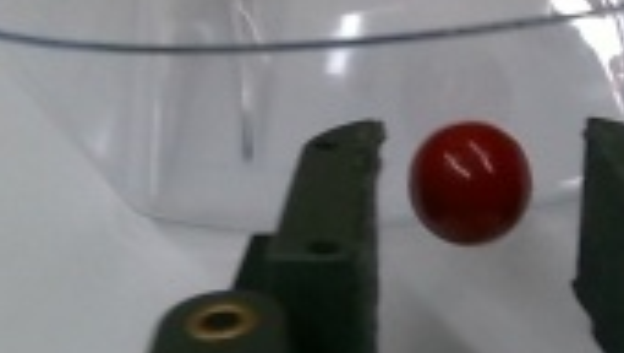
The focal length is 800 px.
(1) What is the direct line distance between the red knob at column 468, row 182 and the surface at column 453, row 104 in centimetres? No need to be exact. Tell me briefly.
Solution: Looks like 1 cm.
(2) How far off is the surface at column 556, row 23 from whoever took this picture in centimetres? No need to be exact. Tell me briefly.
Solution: Depth: 9 cm.
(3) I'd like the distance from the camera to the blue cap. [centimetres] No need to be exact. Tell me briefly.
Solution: I'd need a view that shows the blue cap, and this one doesn't.
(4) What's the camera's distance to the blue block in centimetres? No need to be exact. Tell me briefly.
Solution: I can't answer that: there isn't a blue block in the photo.
